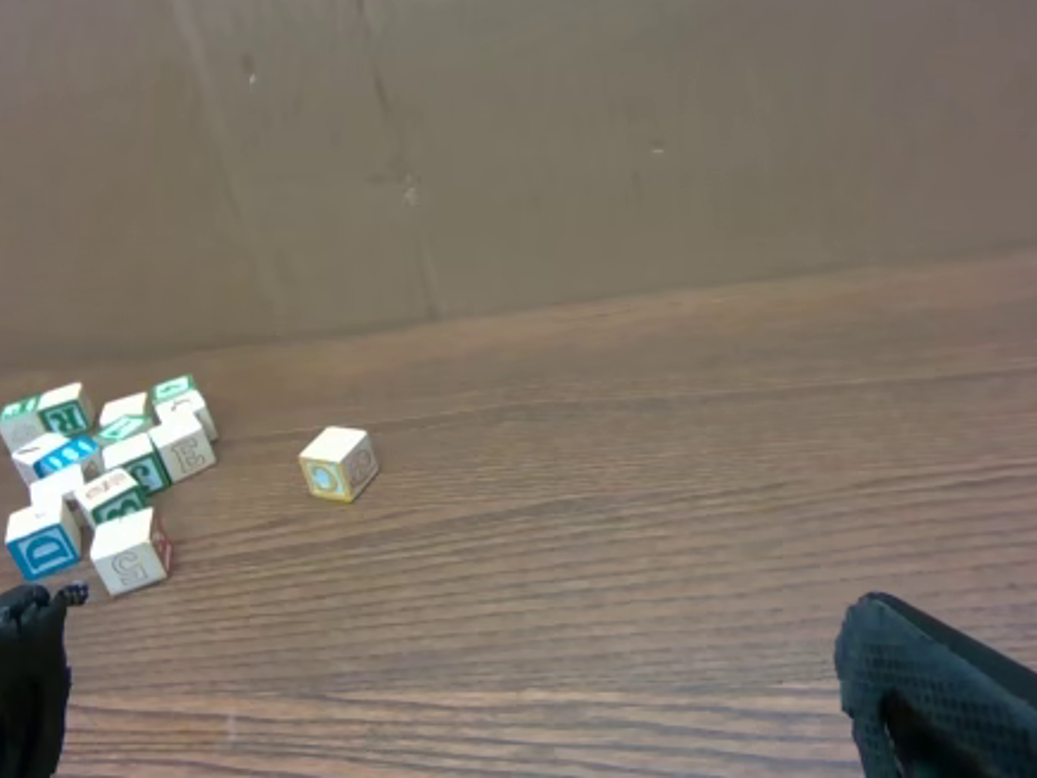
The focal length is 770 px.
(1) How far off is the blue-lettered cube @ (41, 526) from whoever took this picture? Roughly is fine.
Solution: 43 centimetres from the camera.
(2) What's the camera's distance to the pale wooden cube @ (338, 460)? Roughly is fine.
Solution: It's roughly 43 centimetres from the lens.
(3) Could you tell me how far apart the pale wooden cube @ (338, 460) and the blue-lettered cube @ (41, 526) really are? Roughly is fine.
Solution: 17 centimetres
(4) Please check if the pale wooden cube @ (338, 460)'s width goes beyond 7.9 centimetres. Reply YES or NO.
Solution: NO
